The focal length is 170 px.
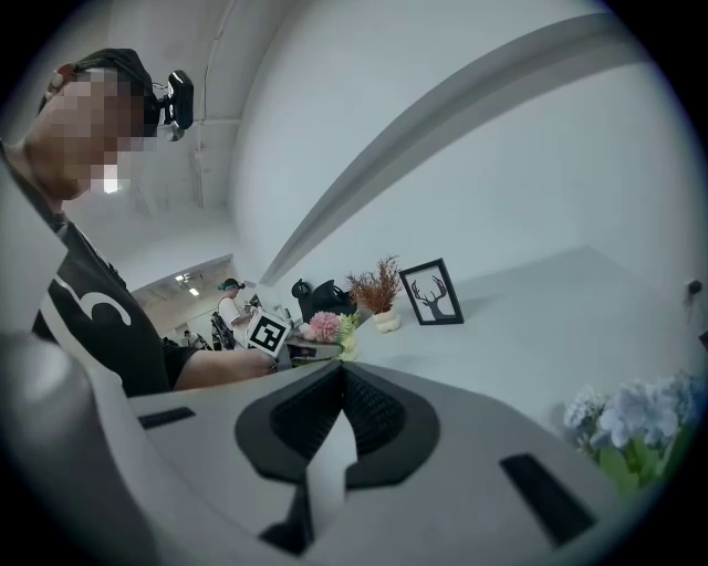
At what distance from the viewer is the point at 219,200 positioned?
2263 millimetres

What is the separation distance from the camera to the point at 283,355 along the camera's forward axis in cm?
28.3

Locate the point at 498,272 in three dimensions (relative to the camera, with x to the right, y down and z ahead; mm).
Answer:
(625, -43, 551)

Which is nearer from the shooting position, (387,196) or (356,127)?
(356,127)

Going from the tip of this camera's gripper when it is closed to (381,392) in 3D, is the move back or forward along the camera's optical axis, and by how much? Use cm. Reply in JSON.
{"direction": "back", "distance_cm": 3.7}

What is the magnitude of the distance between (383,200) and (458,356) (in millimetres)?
778

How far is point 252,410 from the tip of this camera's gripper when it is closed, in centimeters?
6.3

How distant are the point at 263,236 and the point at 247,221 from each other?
535 mm

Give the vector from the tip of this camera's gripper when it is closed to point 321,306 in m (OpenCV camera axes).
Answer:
(-0.179, 0.121, 1.083)

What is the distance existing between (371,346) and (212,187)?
9.862ft

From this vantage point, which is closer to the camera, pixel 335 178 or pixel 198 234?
pixel 335 178

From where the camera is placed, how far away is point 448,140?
0.491 meters

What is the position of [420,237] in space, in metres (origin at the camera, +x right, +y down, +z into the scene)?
(0.354, -0.220, 0.748)

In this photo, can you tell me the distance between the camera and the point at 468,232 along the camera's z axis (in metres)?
0.593

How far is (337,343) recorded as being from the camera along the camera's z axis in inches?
13.40

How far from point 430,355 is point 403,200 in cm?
69.0

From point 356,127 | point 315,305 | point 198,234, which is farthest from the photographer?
point 198,234

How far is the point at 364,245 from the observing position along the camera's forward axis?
1010 mm

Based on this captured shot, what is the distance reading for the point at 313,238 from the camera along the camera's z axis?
4.366 feet

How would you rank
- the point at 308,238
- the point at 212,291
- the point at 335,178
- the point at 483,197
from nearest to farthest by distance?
the point at 483,197 → the point at 335,178 → the point at 308,238 → the point at 212,291

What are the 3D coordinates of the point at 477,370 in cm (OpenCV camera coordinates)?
(25.0, 17.0, 25.1)

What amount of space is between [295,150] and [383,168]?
1.954 feet

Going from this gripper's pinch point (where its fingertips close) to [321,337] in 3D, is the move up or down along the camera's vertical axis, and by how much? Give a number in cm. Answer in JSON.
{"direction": "down", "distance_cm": 6.0}

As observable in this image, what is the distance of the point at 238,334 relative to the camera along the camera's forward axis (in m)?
1.691

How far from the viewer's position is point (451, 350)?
0.344m

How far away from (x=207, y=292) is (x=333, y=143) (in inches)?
185.60
